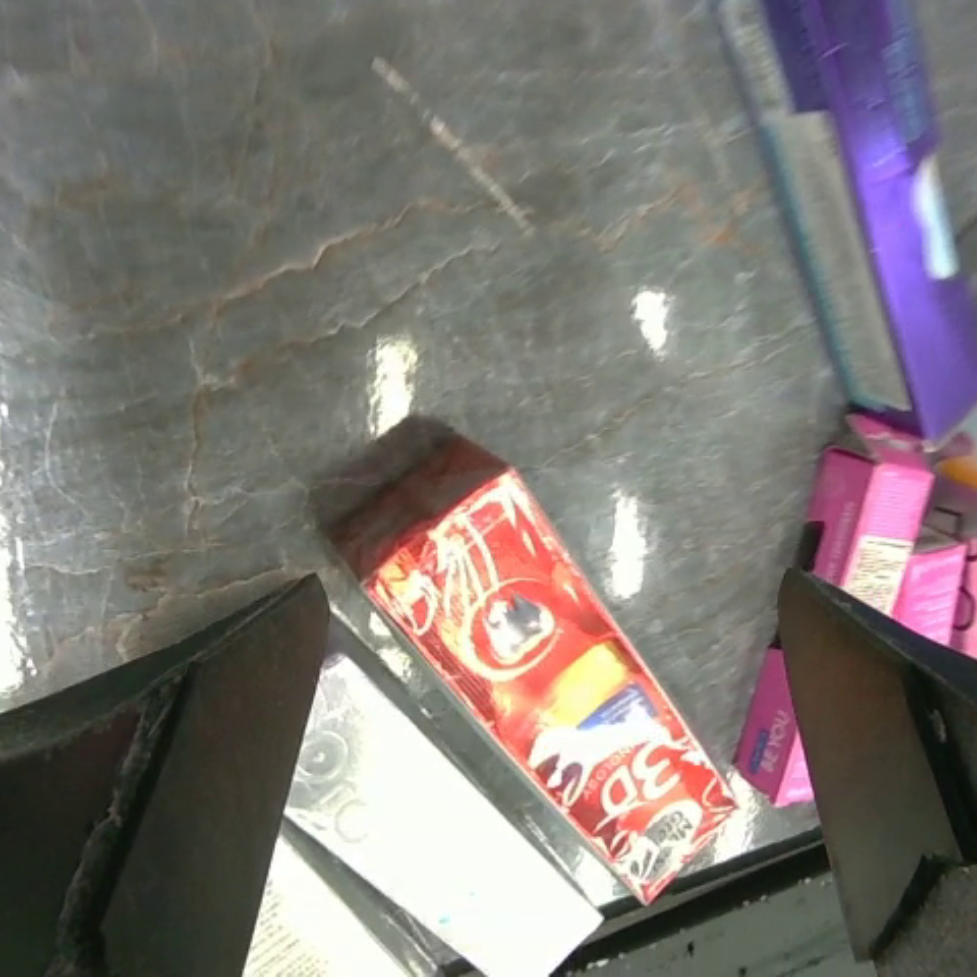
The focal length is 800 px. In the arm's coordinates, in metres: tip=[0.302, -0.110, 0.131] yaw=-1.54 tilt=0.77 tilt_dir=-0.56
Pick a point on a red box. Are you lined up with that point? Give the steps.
Red box: pixel (544, 678)
Spot straight below the gripper: (371, 461)
Error right in the picture ≈ 0.044 m
Error up in the picture ≈ -0.071 m
Picture right, in the arm's axes = (cos(yaw), sin(yaw)) = (cos(-1.54), sin(-1.54)) = (0.031, -1.000)
Picture up, in the arm's axes = (-sin(yaw), cos(yaw)) = (1.000, 0.031)
Move = error right × picture right + error up × picture up = 0.044 × (0.031, -1.000) + (-0.071) × (1.000, 0.031) = (-0.070, -0.046) m
Goal = tip + move = (0.302, -0.110) + (-0.070, -0.046) = (0.232, -0.156) m
Length of the move = √((-0.070)² + (-0.046)²) = 0.084 m
Lined up (within 0.02 m)? 0.084 ≥ 0.02, so no
